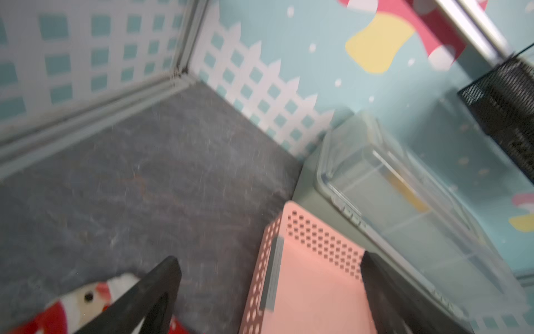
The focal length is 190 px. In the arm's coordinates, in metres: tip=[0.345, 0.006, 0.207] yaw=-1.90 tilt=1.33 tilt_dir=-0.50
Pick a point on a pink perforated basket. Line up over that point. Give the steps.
Pink perforated basket: at (318, 240)
Where the gripper would land: (171, 323)
Gap right in the picture ≈ 0.201 m
Gap up in the picture ≈ 0.118 m
Picture right, in the arm's axes = (cos(yaw), sin(yaw)) = (cos(-1.90), sin(-1.90)) = (-0.323, -0.946)
Picture up, in the arm's axes = (-sin(yaw), cos(yaw)) = (0.946, -0.323)
Move = gap right × picture right + gap up × picture up = 0.201 × (-0.323, -0.946) + 0.118 × (0.946, -0.323) = (0.047, -0.228) m
Goal = tip + move = (0.345, 0.006) + (0.047, -0.228) = (0.392, -0.222) m
Length of the move = √(0.047² + (-0.228)²) = 0.233 m
Lined up already (within 0.02 m)? 0.233 ≥ 0.02, so no
